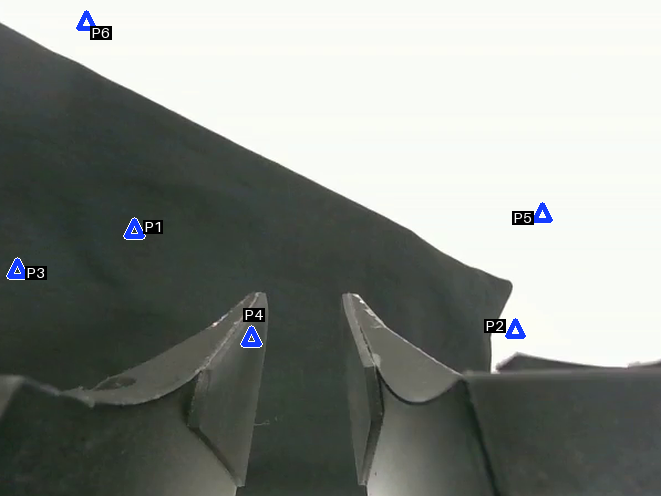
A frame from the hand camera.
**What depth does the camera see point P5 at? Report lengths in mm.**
roughly 463 mm

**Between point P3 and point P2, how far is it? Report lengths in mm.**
roughly 402 mm

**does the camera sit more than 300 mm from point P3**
no

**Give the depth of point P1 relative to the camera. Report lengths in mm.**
roughly 182 mm

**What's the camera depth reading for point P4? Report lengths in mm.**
roughly 125 mm

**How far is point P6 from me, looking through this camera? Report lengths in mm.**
roughly 177 mm

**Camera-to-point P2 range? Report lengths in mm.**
roughly 419 mm

